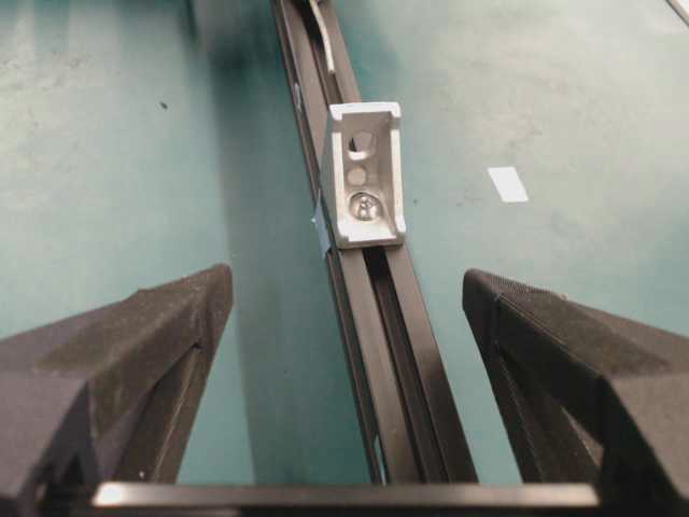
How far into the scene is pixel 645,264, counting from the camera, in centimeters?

24.1 cm

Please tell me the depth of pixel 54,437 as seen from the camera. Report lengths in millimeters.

90 mm

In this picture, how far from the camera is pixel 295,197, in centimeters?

24.5 cm

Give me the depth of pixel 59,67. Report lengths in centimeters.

27.8 cm

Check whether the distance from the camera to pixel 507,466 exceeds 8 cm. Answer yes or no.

yes

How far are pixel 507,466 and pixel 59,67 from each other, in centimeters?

22.7 cm

